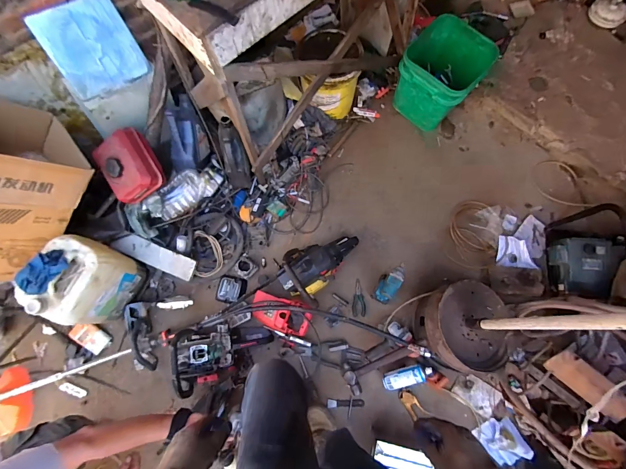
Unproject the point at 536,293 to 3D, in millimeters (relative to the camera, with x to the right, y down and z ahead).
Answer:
(927, 247, 1328)

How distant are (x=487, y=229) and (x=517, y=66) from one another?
834mm

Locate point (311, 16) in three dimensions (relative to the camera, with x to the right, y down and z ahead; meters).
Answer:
(-0.009, -1.154, 1.695)

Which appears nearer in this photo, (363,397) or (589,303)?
(589,303)

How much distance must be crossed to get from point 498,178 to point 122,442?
1.813 metres

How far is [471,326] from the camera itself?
119.9 cm

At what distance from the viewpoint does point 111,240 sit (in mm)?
1345

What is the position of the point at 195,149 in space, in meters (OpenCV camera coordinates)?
(-0.498, -0.360, 1.354)

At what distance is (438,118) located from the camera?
147.3 cm

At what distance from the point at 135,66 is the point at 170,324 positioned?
1028mm

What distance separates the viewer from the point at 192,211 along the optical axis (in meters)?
1.409

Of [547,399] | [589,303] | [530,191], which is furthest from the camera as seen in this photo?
[530,191]

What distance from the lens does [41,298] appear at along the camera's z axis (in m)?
1.044

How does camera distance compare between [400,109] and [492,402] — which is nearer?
[492,402]

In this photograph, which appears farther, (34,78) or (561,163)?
(561,163)

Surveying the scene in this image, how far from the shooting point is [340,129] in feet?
5.214

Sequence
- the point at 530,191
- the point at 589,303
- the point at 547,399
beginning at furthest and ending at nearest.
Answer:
the point at 530,191 > the point at 547,399 > the point at 589,303

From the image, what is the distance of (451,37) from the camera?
4.665 feet

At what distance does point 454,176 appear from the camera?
5.079ft

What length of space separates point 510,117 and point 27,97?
2014mm

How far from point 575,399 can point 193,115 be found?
173.5cm

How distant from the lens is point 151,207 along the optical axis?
1.278 m

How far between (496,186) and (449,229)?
348 mm
